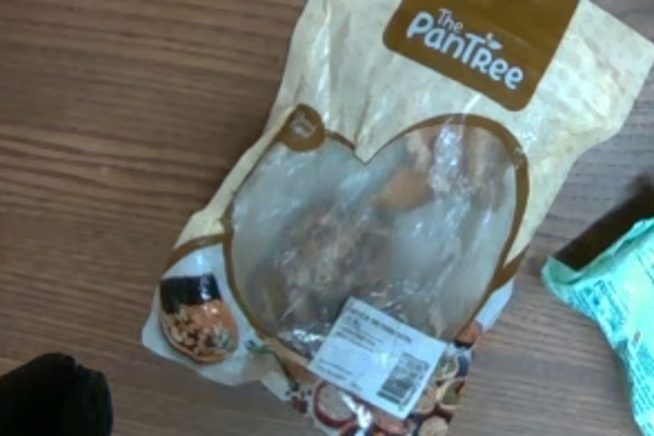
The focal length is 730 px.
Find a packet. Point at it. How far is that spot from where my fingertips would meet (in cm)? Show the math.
Where the fingertips would meet: at (429, 400), depth ≈ 9.5 cm
Packet: at (466, 74), depth ≈ 30.7 cm
Forward = object depth - fingertip depth = 30.7 - 9.5 = 21.2 cm
Right of the fingertips ≈ 1.3 cm
Down from the fingertips ≈ -6.3 cm
Straight-line distance = sqrt(forward^2 + right^2 + down^2) = sqrt(21.2^2 + 1.3^2 + (-6.3)^2) = 22.2 cm
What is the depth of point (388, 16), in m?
0.313
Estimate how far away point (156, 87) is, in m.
0.343
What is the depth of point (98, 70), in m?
0.344
